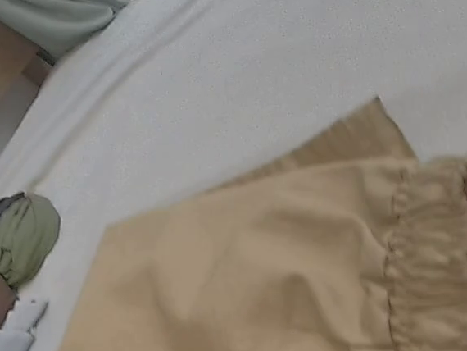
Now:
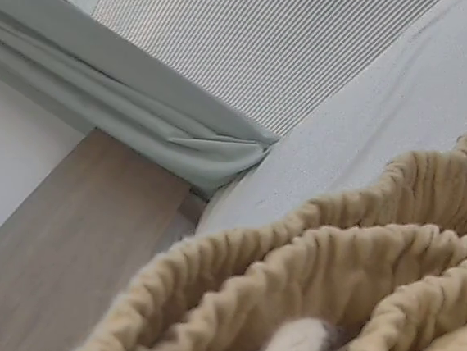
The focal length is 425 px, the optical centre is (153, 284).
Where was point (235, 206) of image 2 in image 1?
[77, 64]
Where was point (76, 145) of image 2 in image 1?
out of view
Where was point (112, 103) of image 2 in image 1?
out of view
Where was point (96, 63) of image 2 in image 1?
out of view
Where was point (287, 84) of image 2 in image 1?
out of view
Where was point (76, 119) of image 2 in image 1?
out of view
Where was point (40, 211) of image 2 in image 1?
out of view
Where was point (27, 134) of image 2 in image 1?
out of view
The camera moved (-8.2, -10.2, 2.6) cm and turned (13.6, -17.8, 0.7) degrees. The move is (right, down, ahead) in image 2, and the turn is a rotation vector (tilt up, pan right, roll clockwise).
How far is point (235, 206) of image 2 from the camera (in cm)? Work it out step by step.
Same point in image 1: (77, 64)
Lens distortion: too large to triangulate
Depth ≈ 112.1 cm
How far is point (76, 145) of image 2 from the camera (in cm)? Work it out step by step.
Same point in image 1: out of view, so can't triangulate
Depth ≈ 133.1 cm
